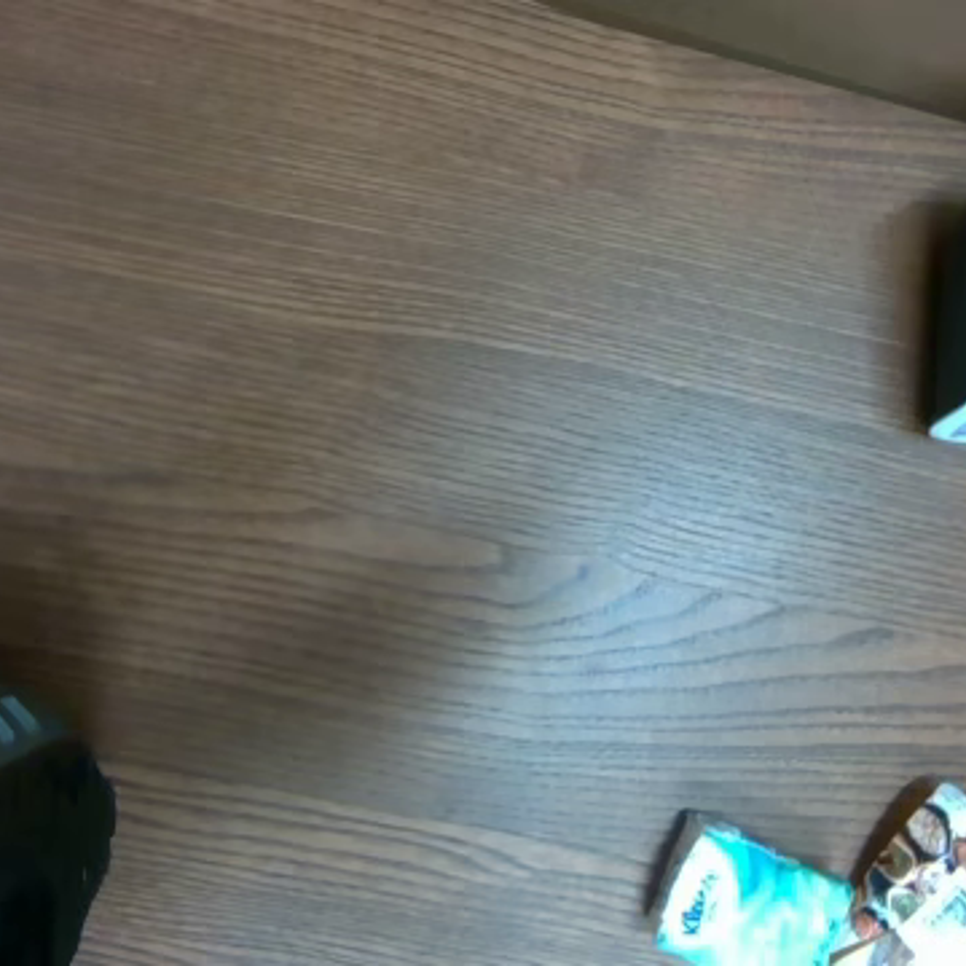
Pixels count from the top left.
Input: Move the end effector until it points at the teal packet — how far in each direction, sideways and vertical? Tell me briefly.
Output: Roughly 8.2 cm right and 24.6 cm down.
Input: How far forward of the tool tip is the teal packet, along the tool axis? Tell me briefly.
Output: 17.6 cm more.
